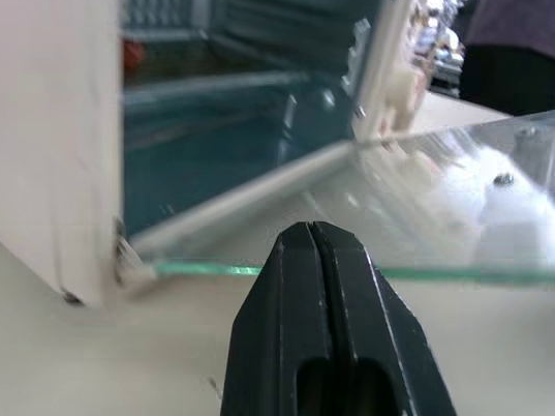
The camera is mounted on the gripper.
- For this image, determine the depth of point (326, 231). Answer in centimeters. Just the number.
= 8
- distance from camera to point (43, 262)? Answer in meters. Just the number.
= 0.18
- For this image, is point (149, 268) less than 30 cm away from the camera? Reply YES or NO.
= YES
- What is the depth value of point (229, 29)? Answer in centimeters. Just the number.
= 44
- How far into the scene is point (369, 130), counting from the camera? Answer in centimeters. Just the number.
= 36
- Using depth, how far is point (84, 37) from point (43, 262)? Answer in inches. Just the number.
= 4
